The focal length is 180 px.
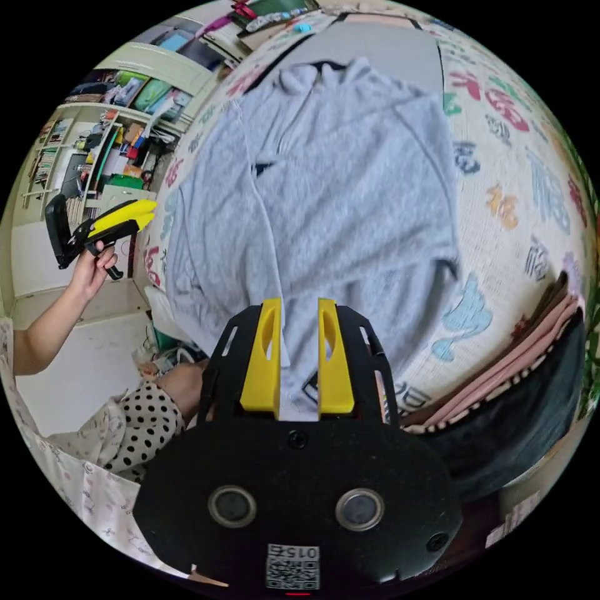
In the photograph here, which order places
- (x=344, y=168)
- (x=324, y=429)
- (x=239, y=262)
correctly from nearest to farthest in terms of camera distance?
1. (x=324, y=429)
2. (x=344, y=168)
3. (x=239, y=262)

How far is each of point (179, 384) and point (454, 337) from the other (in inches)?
22.03

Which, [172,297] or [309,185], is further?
[172,297]

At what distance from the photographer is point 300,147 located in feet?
0.703

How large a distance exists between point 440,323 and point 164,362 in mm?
1319

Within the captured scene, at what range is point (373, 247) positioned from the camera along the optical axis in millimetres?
199

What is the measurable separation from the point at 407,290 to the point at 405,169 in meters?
0.170

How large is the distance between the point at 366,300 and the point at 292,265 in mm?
113

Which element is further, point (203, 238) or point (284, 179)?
point (203, 238)

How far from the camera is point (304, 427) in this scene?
4.8 cm

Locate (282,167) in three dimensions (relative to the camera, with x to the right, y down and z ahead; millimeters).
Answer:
(-29, -217, 230)

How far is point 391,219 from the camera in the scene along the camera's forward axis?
7.40 inches

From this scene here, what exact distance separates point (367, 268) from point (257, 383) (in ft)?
0.600

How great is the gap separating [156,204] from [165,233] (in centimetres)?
19.7

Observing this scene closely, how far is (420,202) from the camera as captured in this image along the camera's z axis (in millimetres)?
175

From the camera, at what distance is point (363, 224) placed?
199mm

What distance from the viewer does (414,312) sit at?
8.22 inches

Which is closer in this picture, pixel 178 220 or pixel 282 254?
pixel 282 254

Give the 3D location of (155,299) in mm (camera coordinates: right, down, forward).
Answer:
(-716, -32, 698)

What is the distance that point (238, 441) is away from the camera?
0.143 ft

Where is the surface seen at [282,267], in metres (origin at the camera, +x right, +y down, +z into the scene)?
(-0.028, -0.057, 0.257)

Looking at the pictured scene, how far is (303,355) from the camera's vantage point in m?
0.272

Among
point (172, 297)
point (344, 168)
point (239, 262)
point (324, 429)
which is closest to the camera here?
point (324, 429)
